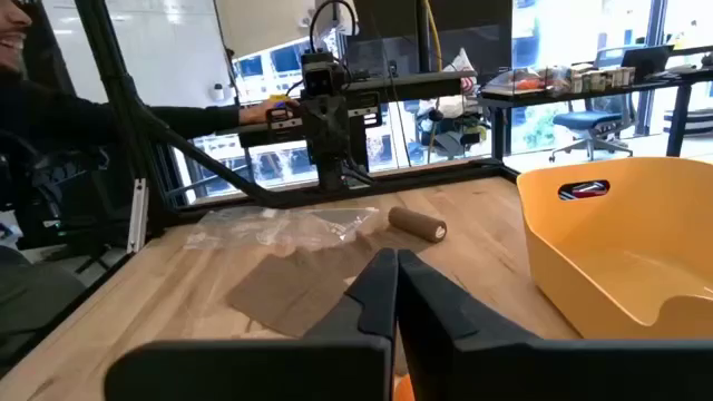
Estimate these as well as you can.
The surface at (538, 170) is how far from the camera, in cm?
39.5 centimetres, roughly.

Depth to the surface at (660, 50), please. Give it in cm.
232.8 centimetres or so.

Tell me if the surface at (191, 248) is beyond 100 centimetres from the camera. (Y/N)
N

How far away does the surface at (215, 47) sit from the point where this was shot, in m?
About 2.987 metres from the camera.

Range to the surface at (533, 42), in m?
I'd say 3.330 metres.

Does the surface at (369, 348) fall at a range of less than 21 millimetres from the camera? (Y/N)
N

